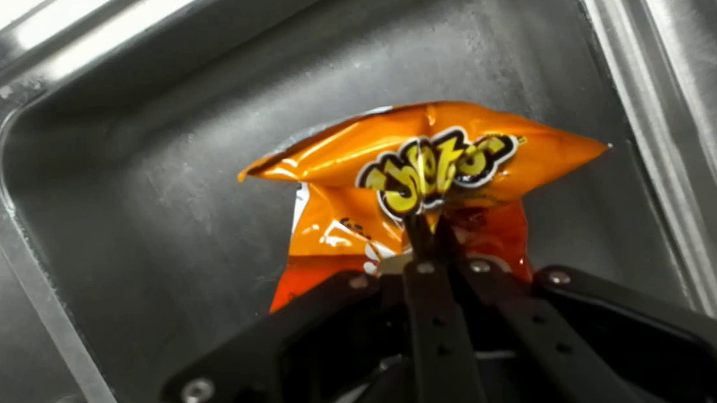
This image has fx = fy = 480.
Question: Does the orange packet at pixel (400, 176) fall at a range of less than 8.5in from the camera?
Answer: yep

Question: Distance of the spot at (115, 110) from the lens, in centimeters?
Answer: 36.7cm, roughly.

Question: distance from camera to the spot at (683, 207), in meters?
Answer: The spot at (683, 207) sits about 0.243m away.

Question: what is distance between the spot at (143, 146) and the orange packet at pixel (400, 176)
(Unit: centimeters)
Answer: approx 33.1cm

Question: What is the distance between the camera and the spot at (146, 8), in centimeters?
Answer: Roughly 26.1cm from the viewpoint.

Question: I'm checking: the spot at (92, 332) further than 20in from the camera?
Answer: nope

